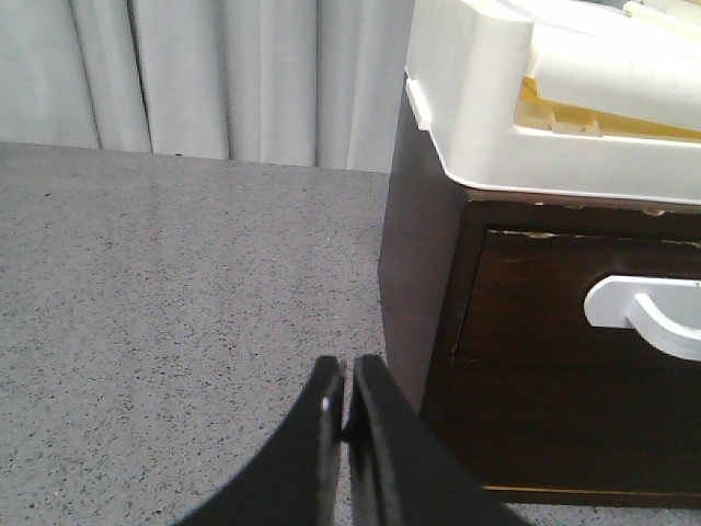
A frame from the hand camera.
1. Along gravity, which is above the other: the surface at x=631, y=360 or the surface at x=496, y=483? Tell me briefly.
The surface at x=631, y=360 is higher.
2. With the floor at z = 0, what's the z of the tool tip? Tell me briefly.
The tips are 225 millimetres up.
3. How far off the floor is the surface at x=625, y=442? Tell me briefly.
It's 62 millimetres up.
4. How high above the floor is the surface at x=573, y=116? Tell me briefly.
Its height is 244 millimetres.
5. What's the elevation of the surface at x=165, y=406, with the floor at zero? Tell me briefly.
Its height is 0 millimetres.
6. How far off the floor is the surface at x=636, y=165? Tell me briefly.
Its height is 229 millimetres.
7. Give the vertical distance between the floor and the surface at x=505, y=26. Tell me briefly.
Its height is 280 millimetres.
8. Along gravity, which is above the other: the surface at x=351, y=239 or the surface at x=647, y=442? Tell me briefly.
It's the surface at x=647, y=442.
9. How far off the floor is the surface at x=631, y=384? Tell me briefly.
It's 108 millimetres up.
